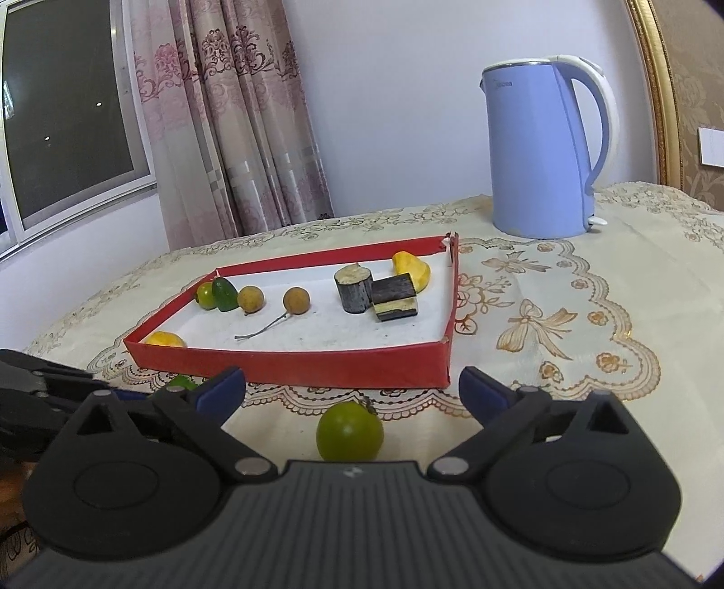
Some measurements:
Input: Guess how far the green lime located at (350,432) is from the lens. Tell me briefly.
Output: Roughly 6.1 in.
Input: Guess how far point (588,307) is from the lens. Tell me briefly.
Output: Roughly 9.0 in.
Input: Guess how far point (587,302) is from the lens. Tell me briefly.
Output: Roughly 9.2 in.
